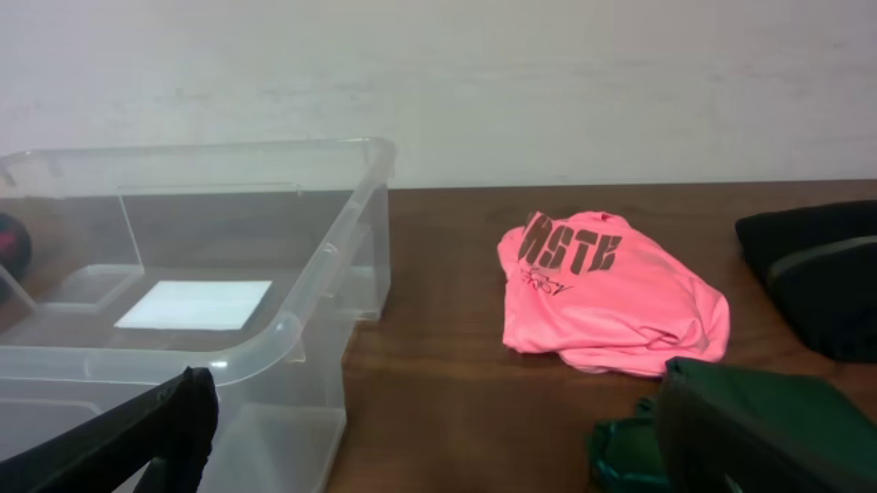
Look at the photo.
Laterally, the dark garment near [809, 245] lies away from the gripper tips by 0.305 m to the right.
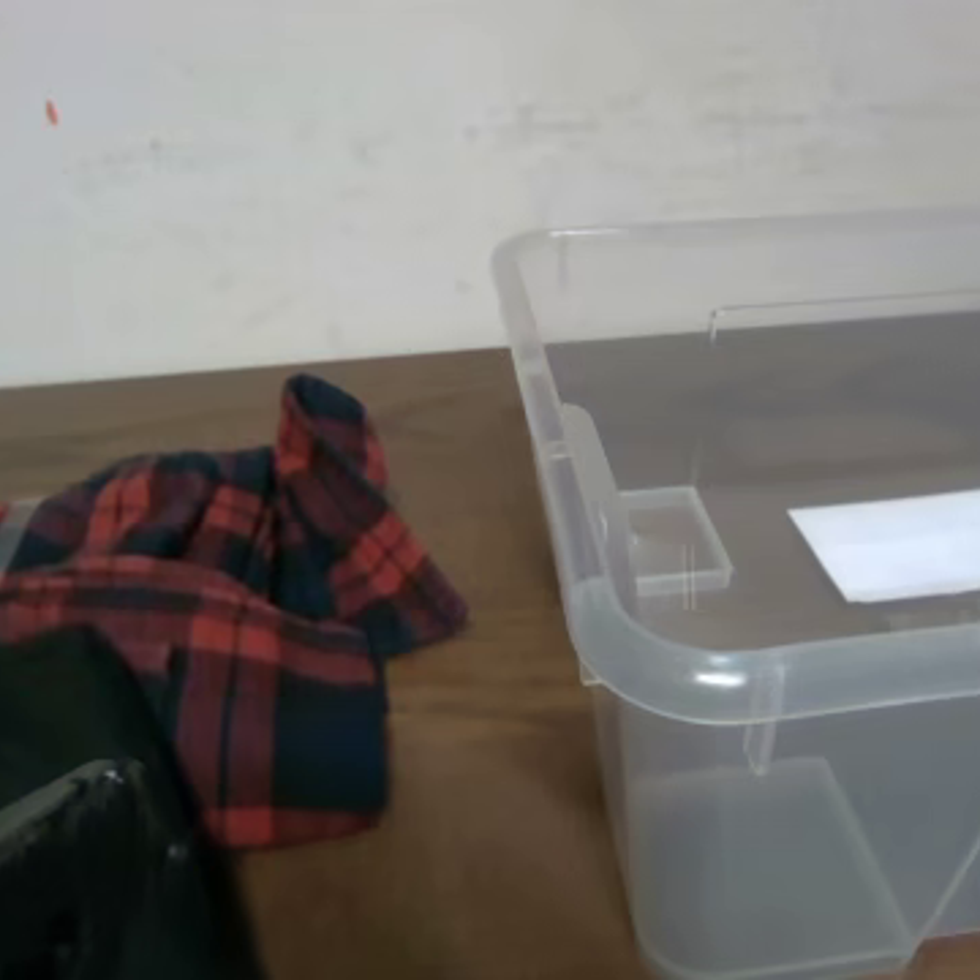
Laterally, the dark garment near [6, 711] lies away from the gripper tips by 0.155 m to the left.
